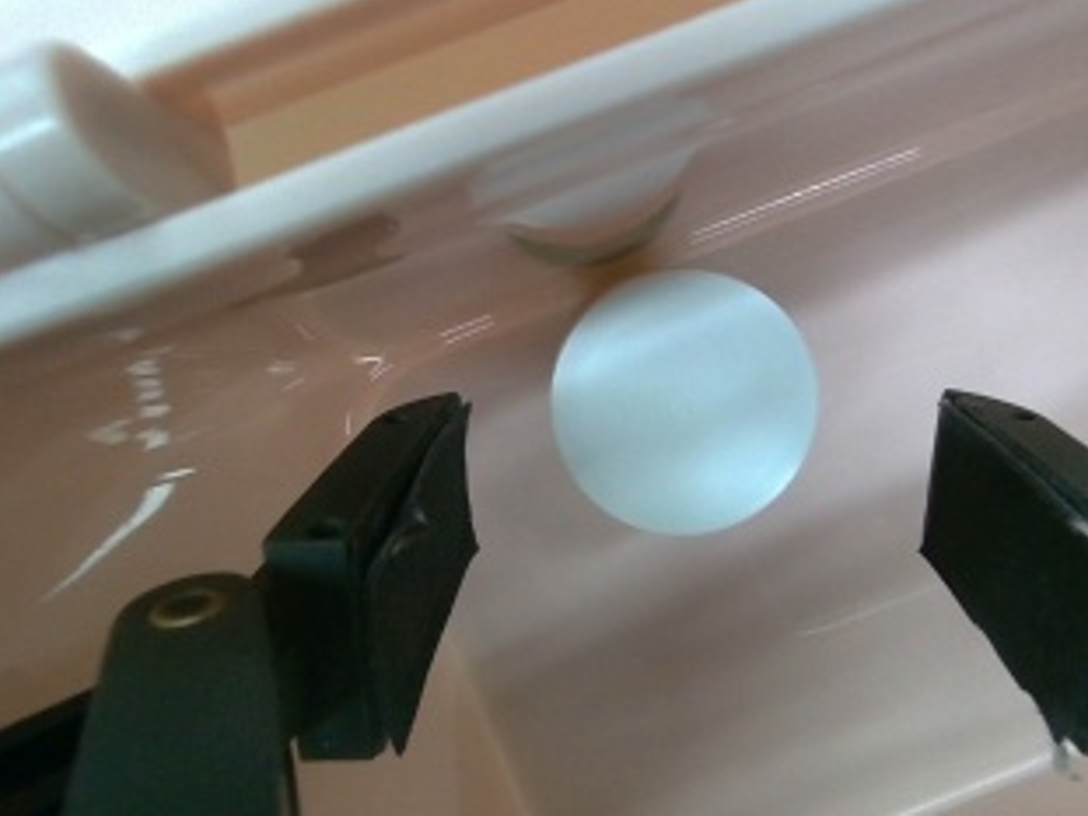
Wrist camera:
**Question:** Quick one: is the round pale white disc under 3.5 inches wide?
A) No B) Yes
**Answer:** B) Yes

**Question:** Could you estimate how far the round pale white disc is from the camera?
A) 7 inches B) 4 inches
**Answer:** B) 4 inches

